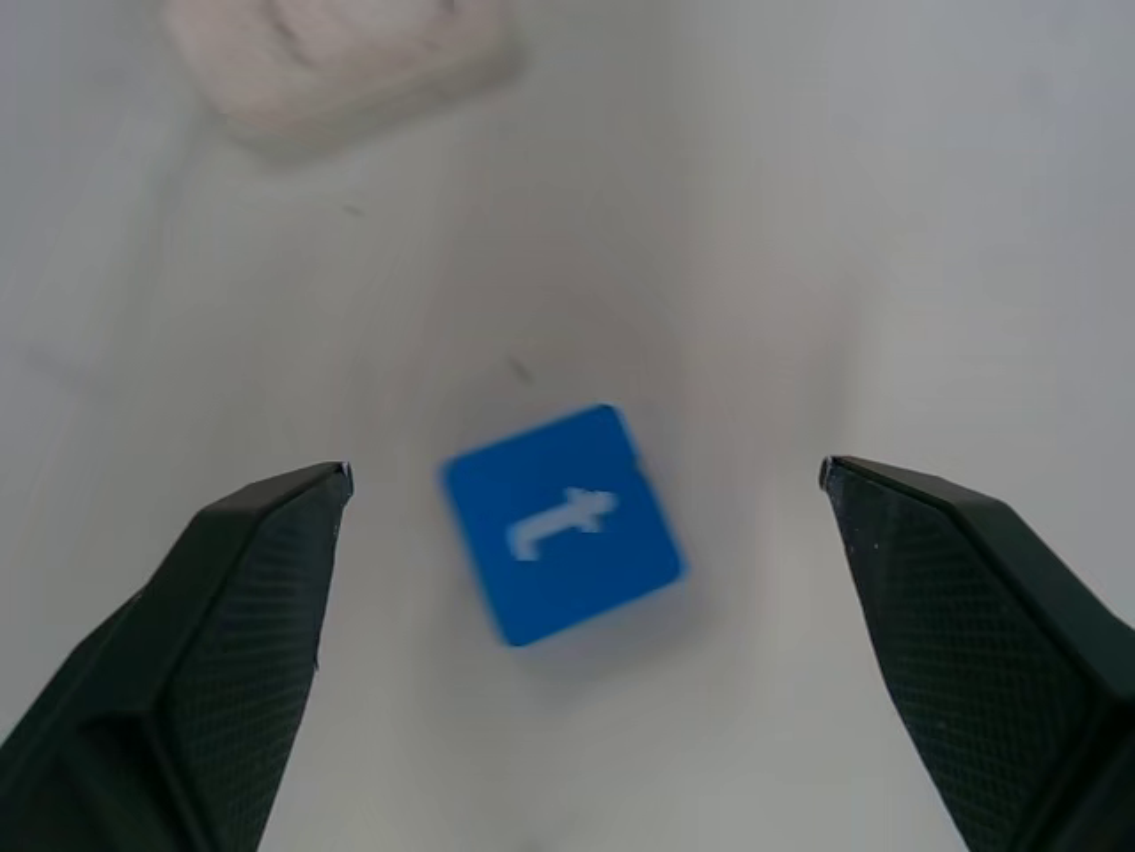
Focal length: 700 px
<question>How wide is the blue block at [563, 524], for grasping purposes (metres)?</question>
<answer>Probably around 0.032 metres.</answer>
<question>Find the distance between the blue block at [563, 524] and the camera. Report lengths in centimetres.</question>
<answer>11.5 centimetres from the camera.</answer>
